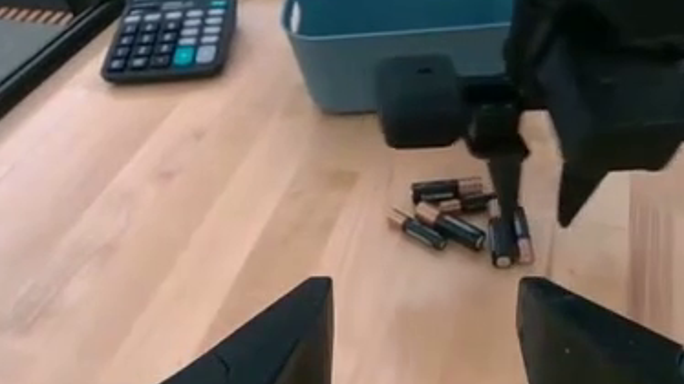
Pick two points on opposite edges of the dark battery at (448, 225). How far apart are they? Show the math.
Actual span ≈ 5.2 cm
Edges: (415, 209), (484, 243)
Span in pixels = √((484 − 415)² + (243 − 209)²) = 77 px
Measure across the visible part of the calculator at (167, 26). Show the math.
Actual span ≈ 11.9 cm
Edges: (119, 26), (235, 26)
Span in pixels = 235 − 119 = 116 px
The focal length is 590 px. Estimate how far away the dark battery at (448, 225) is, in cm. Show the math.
Depth = focal length × actual span ÷ span in pixels = 590 × 5.2 ÷ 77 = 39.8 cm
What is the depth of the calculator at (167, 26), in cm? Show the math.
Depth = focal length × actual span ÷ span in pixels = 590 × 11.9 ÷ 116 = 60.5 cm
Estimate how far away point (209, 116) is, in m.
0.510
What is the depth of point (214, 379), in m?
0.067
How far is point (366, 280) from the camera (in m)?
0.369
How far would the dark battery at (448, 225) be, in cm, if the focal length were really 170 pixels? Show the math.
Depth = focal length × actual span ÷ span in pixels = 170 × 5.2 ÷ 77 = 11.5 cm
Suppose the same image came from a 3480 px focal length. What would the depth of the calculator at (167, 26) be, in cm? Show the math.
Depth = focal length × actual span ÷ span in pixels = 3480 × 11.9 ÷ 116 = 357.0 cm
